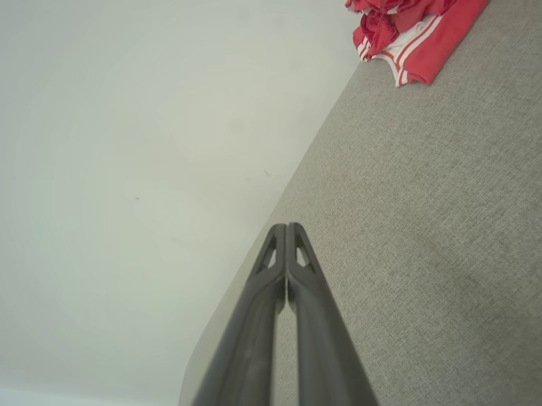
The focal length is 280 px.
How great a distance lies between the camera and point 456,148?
177 millimetres

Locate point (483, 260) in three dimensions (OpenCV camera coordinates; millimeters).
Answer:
(113, 30, 135)

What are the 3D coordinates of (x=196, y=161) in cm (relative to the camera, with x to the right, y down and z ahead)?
(-16.4, -9.0, 63.5)

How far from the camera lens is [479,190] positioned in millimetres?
151

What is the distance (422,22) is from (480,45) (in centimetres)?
6.5

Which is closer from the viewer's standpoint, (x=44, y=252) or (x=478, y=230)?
(x=478, y=230)

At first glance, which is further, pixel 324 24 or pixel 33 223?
pixel 33 223

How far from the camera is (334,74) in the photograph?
574 mm

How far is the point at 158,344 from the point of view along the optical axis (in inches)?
33.93

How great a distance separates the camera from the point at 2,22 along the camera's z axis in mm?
482

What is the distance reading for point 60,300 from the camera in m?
0.75

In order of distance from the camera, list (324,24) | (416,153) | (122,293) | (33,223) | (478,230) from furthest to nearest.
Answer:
(122,293) → (33,223) → (324,24) → (416,153) → (478,230)

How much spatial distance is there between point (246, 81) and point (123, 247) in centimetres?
49.3

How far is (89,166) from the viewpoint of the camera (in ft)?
2.06

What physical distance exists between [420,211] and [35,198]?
749mm

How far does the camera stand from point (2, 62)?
50.6 centimetres

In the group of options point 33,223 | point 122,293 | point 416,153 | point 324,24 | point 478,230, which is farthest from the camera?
point 122,293

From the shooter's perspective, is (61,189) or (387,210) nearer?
(387,210)

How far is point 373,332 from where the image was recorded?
0.583 ft

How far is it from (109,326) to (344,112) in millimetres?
867

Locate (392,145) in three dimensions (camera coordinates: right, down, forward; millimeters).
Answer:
(109, -52, 245)

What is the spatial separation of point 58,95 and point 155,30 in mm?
222

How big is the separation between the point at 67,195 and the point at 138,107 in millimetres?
263
